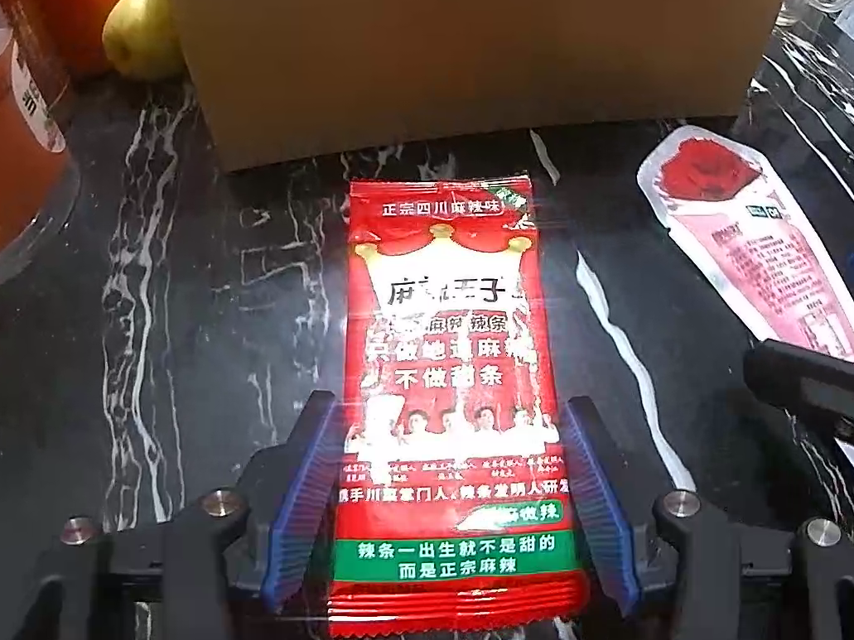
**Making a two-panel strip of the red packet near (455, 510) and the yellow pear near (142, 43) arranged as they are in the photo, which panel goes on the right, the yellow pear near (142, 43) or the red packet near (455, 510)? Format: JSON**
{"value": "the red packet"}

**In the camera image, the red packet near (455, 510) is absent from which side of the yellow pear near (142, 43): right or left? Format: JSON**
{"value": "left"}

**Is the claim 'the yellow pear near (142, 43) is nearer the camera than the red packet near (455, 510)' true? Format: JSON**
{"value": "no"}

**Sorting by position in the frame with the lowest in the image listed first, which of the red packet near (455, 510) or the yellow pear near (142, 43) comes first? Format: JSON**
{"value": "the red packet"}

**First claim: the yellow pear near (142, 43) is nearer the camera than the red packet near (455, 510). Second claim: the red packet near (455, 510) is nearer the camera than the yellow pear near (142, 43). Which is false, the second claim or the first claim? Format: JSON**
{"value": "the first claim"}

